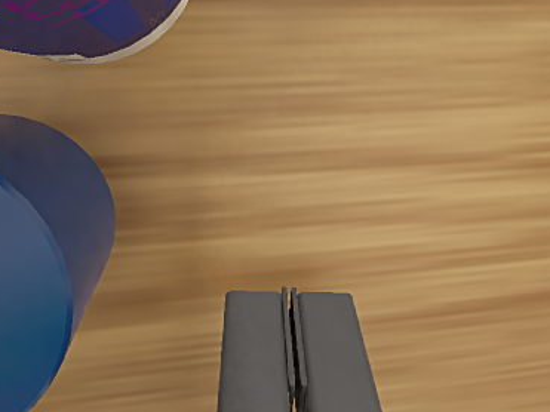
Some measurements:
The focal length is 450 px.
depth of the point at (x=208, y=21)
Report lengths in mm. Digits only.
100
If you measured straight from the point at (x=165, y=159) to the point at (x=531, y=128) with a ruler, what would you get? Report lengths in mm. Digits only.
98
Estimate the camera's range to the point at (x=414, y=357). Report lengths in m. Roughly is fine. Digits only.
0.13
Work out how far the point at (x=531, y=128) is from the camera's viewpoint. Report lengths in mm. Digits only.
124
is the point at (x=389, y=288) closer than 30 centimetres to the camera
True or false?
true
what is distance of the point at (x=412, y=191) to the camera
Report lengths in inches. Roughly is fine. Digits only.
5
